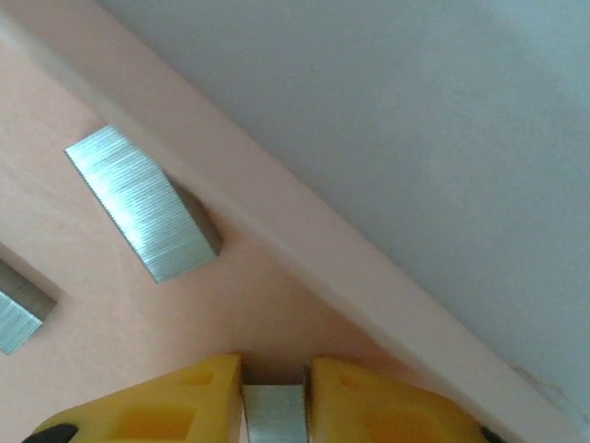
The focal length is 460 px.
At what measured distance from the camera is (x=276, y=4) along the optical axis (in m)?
0.07

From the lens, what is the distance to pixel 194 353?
91 millimetres

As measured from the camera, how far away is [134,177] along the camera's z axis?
72 mm

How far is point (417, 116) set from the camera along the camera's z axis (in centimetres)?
7.1

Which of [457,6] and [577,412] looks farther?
[577,412]

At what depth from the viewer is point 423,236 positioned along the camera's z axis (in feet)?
0.26

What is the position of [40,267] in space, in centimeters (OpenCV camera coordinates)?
(-4.8, 0.9, 8.3)

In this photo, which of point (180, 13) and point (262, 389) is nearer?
point (180, 13)

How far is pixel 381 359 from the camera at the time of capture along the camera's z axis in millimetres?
90

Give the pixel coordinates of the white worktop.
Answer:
[424,110]

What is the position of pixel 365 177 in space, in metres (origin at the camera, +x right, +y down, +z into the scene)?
(0.011, -0.007, 0.075)

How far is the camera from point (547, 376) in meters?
0.09

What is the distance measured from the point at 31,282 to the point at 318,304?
0.181ft

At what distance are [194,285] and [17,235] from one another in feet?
0.11

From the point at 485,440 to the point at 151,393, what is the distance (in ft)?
0.16

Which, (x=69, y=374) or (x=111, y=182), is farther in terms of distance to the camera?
(x=69, y=374)

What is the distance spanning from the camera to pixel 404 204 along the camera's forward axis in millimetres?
76

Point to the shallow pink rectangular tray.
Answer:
[285,255]

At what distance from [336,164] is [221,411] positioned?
4.2 centimetres
